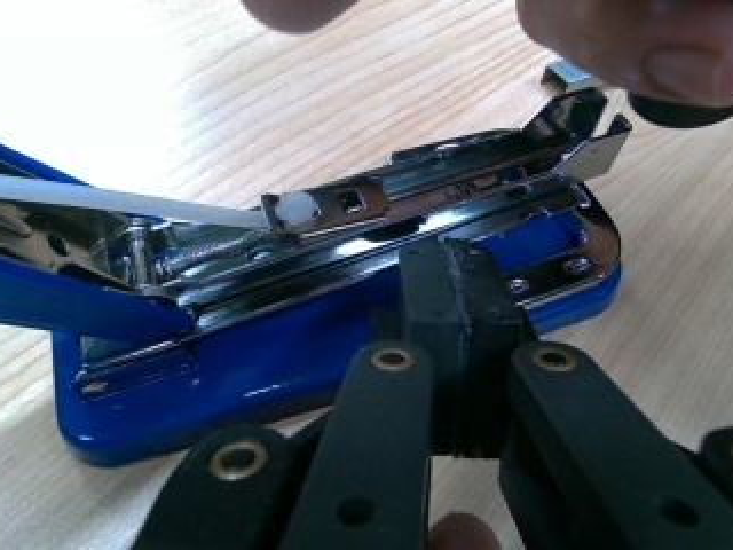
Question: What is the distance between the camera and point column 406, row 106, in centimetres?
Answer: It's about 16.9 centimetres away.

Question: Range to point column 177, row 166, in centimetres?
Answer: It's about 14.9 centimetres away.

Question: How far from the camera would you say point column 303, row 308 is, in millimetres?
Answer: Looks like 110 millimetres.

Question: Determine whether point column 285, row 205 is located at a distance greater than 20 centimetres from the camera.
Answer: No

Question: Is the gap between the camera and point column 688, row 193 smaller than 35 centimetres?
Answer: Yes

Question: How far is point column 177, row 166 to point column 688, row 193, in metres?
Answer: It's about 0.157 metres.

